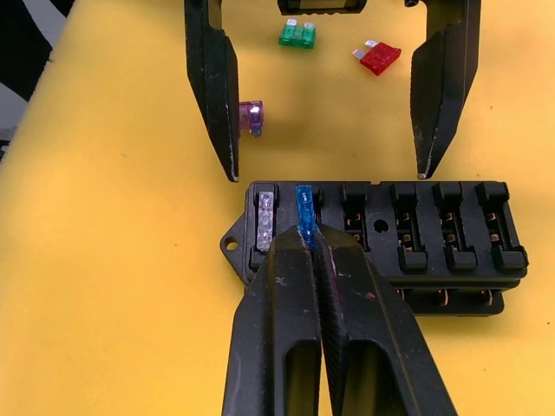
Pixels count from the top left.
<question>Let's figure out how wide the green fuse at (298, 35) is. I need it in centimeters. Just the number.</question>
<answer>1.7</answer>
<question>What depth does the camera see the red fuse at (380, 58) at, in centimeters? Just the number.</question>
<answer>16.8</answer>
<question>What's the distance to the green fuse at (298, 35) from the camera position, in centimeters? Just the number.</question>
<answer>17.4</answer>
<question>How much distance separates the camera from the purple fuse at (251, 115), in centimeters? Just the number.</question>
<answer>15.2</answer>
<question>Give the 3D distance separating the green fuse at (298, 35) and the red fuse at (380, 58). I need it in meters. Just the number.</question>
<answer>0.043</answer>
